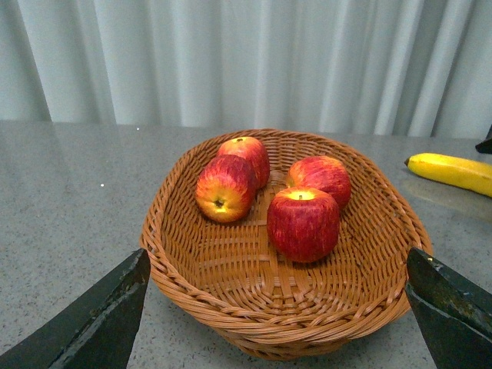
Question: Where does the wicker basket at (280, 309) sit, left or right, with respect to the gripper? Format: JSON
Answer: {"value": "right"}

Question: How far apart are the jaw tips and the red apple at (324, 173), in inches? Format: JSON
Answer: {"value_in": 9.3}

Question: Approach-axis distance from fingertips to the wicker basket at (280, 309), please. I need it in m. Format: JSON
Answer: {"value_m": 0.087}

